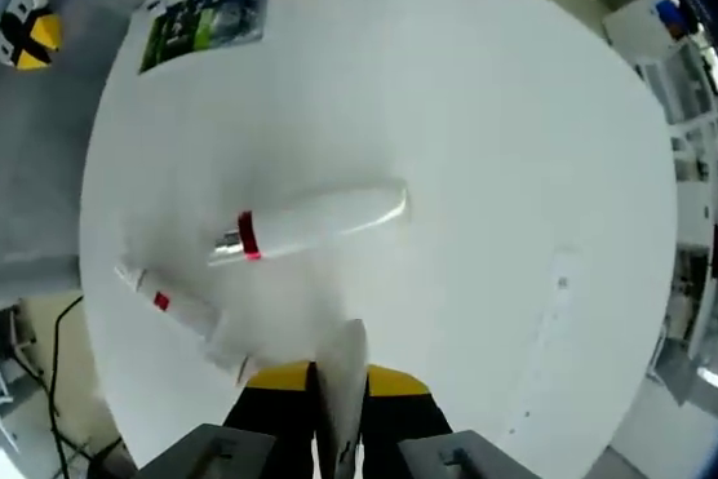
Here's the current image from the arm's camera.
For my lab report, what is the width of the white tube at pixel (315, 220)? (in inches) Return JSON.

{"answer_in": 1.4}

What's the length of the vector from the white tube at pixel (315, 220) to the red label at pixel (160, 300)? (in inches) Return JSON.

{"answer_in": 6.2}

